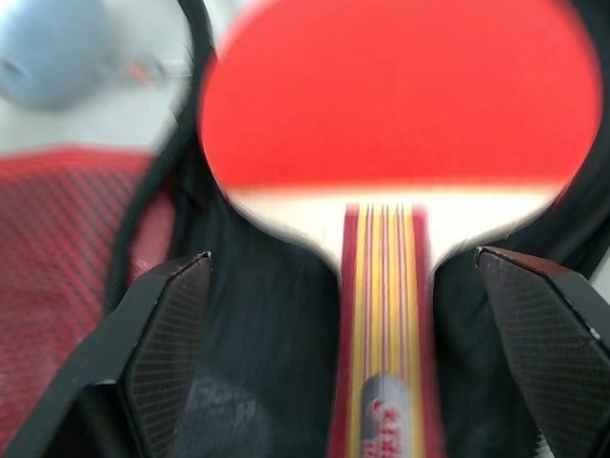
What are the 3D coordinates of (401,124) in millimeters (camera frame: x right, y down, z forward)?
(32, -35, 144)

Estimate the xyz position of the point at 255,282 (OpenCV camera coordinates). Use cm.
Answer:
(-1.8, 2.0, 15.5)

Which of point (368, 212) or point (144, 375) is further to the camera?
point (368, 212)

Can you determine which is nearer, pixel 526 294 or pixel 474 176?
pixel 526 294

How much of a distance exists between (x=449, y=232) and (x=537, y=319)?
0.181 ft

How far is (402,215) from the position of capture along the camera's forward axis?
0.134 meters

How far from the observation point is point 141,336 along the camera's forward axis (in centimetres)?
6.3

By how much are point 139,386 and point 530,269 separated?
7.2 cm

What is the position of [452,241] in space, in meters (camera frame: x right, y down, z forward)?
(0.045, 0.004, 0.129)

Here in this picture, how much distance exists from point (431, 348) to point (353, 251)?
3.7 centimetres

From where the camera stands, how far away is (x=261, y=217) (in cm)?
14.2

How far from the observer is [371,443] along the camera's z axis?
95 millimetres

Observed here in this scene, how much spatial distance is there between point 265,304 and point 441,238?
0.205ft

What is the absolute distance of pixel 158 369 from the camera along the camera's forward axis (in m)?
0.067

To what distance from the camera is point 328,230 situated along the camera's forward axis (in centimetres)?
13.3

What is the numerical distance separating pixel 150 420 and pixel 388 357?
2.42 inches

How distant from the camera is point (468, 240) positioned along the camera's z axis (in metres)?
0.131

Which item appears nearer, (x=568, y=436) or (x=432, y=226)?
(x=568, y=436)

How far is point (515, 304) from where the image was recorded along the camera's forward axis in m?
0.088

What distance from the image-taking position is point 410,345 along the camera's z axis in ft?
0.350
